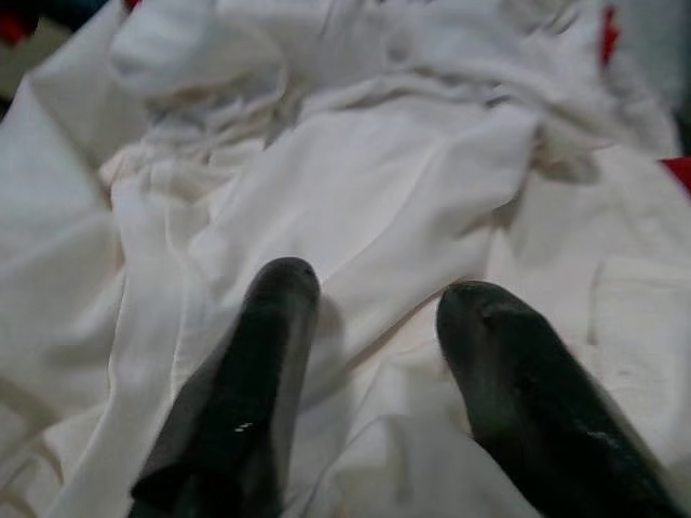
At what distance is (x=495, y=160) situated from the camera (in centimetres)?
15.9

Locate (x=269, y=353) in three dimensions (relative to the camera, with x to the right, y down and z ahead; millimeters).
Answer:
(-11, 14, 66)

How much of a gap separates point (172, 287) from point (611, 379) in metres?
0.116

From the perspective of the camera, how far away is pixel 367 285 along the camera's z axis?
0.126m

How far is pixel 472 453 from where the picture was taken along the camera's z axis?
76 mm

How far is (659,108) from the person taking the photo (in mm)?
246

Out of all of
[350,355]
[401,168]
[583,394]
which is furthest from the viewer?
[401,168]

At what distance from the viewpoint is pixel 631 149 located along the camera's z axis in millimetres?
197

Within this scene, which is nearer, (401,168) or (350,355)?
(350,355)

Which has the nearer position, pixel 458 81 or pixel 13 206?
pixel 13 206

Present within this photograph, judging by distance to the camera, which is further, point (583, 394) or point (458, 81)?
point (458, 81)

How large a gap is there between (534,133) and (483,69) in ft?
0.122

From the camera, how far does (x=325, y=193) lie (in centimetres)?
15.9

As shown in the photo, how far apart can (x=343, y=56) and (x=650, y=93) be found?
185mm

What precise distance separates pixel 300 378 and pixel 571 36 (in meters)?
0.191

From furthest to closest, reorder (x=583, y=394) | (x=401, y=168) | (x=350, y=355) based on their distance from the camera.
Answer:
(x=401, y=168) → (x=350, y=355) → (x=583, y=394)

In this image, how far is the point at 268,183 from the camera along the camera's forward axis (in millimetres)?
165

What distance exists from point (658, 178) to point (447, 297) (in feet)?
0.478

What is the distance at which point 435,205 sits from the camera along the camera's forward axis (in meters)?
0.141

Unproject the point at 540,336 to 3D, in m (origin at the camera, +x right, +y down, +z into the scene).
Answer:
(0.033, 0.013, 0.072)

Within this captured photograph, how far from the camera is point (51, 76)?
6.24 inches

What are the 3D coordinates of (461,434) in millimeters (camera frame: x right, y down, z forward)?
(22, 33, 82)

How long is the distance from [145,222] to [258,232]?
38 millimetres
